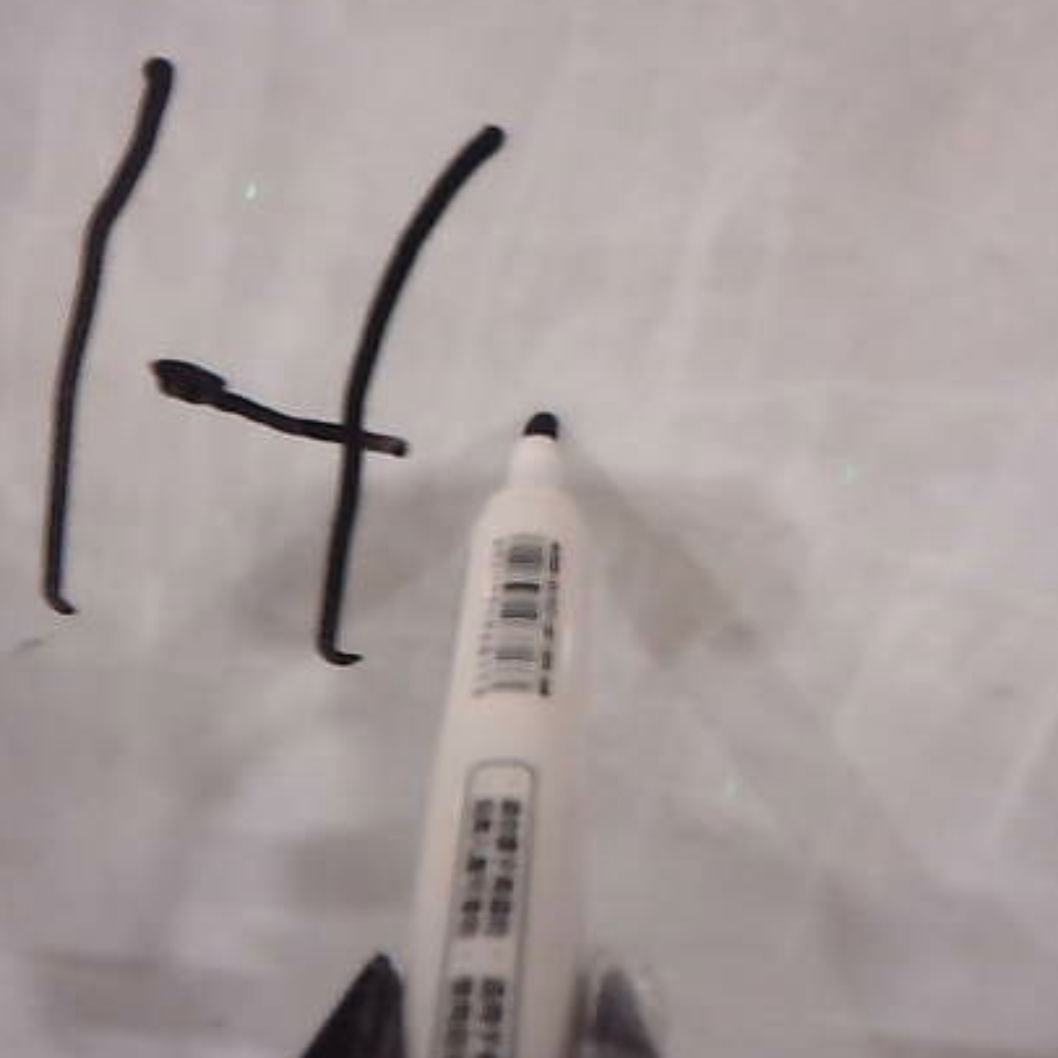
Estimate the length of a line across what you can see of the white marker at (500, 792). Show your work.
Physical size: about 1.4 cm
Edge pixels: (430, 790), (578, 796)
Size in the image = sqrt((578 - 430)^2 + (796 - 790)^2) = 148 px
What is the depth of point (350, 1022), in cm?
8.6
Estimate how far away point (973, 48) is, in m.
0.136
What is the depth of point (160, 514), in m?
0.176
